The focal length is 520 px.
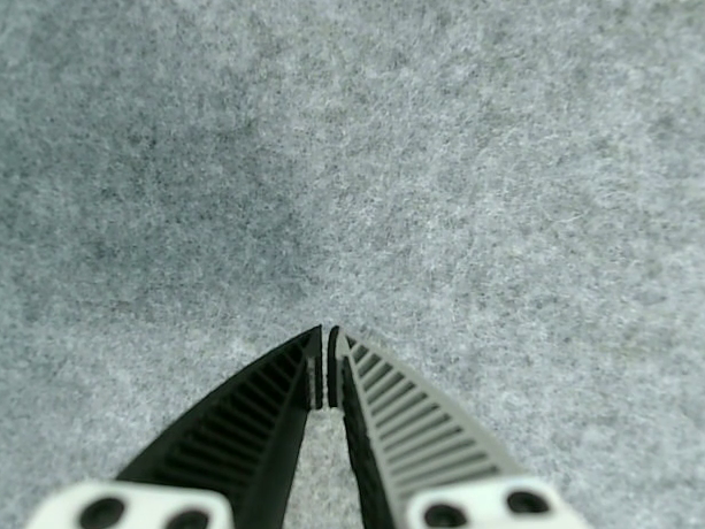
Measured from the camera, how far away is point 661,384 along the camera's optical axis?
0.14m

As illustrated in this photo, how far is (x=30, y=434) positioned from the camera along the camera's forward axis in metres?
0.14

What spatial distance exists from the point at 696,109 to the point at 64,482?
19.4 cm

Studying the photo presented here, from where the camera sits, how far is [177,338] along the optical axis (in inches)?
5.47

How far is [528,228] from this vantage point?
138 mm

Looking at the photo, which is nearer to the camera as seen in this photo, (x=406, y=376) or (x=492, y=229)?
(x=406, y=376)

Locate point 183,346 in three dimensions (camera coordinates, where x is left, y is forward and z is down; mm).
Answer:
(45, 139, 22)

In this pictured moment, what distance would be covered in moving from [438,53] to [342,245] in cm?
5.5

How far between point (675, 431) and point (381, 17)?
0.442ft

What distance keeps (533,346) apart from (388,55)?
0.279 feet

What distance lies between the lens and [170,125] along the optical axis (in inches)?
5.32

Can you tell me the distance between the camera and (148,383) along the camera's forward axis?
14.0cm

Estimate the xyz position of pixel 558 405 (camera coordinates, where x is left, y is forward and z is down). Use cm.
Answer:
(-5.5, 14.3, 3.8)

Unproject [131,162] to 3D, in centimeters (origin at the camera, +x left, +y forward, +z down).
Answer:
(5.8, 13.6, -2.7)

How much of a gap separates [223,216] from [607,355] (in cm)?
10.8

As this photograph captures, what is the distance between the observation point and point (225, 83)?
5.30 inches

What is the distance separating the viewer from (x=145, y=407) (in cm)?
14.0

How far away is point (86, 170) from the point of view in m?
0.14

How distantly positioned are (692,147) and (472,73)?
6.0 centimetres
